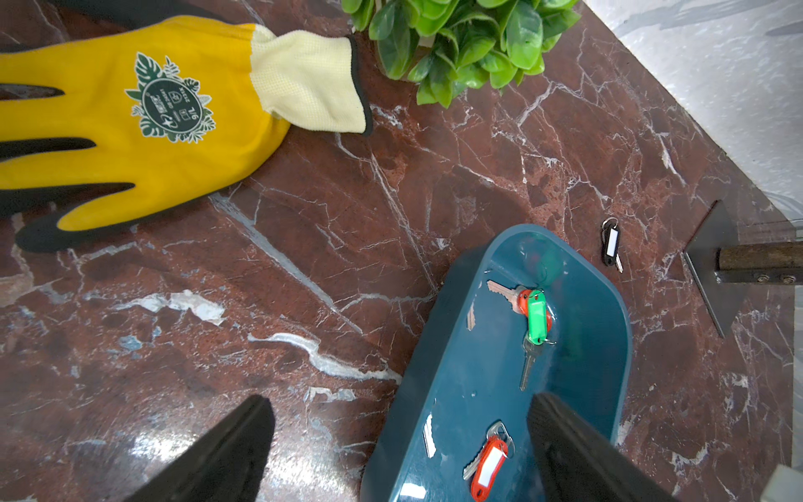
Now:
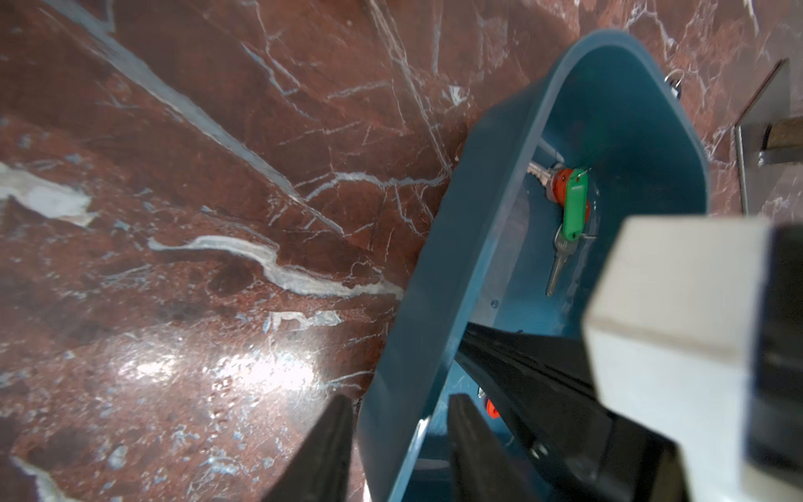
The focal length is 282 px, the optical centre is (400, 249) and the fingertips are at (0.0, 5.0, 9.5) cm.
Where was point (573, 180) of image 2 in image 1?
[532, 298]
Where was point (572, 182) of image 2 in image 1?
[531, 299]
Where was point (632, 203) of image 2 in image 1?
[579, 317]
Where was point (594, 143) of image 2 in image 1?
[545, 272]
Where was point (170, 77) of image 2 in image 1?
[277, 244]
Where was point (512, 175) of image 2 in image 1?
[459, 315]
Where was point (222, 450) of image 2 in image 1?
[262, 494]
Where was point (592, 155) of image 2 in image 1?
[545, 280]
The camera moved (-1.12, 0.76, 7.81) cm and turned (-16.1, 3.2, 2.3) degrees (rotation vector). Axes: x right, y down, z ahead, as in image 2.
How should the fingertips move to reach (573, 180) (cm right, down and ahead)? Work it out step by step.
Match in image 1: (532, 298)
Lens distortion: small
With the camera's turn undone = (532, 298) rotated by (16.1, -3.2, -2.3) degrees = (513, 213)
Parallax in x = 513 - 573 = -60 px
Pixels from centre = 513 - 400 = 113 px
Depth = (focal length * move right - pixels from centre * move ahead) / parallax = (282 * (-1.12) - 113 * 7.81) / (-60) = (-315.84 - 882.53) / (-60) = -1198.37 / (-60) = 20.0 cm
Right of the camera ~ 12.3 cm
Down from the camera ~ -4.6 cm
From the fingertips = (right, down, depth) - fingertips = (12.3, -4.6, 20.0) - (0.0, 5.0, 9.5) = (12.3, -9.6, 10.5) cm
Between the fingers? no
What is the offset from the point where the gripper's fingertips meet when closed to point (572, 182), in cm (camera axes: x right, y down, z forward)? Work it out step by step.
Match in image 1: (531, 299)
Lens distortion: small
With the camera's turn undone = (531, 299) rotated by (16.1, -3.2, -2.3) degrees = (512, 214)
Parallax in x = 512 - 572 = -60 px
Pixels from centre = 512 - 400 = 112 px
Depth = (focal length * move right - pixels from centre * move ahead) / parallax = (282 * (-1.12) - 112 * 7.81) / (-60) = (-315.84 - 874.72) / (-60) = -1190.56 / (-60) = 19.8 cm
Right of the camera ~ 12.1 cm
Down from the camera ~ -4.4 cm
From the fingertips = (right, down, depth) - fingertips = (12.1, -4.4, 19.8) - (0.0, 5.0, 9.5) = (12.1, -9.4, 10.3) cm
Between the fingers? no
